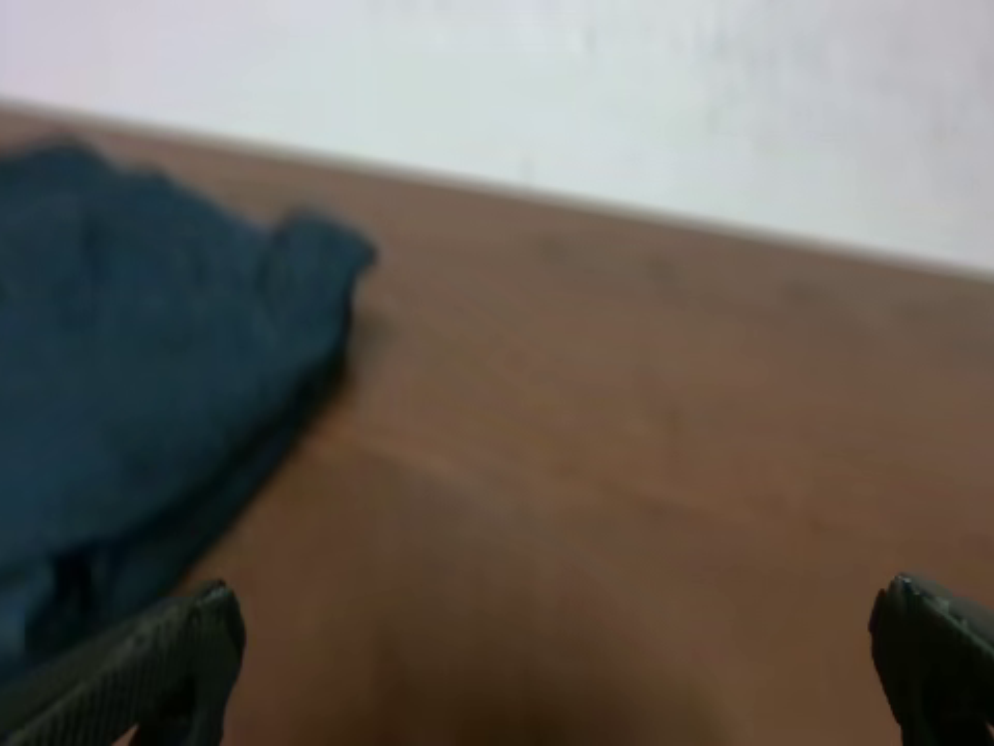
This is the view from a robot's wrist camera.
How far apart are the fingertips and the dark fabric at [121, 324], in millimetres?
About 247 millimetres.
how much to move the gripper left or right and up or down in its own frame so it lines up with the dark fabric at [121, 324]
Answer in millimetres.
Left: 173 millimetres, down: 26 millimetres.
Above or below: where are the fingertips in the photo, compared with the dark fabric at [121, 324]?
Below.
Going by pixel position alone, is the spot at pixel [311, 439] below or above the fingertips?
Above.
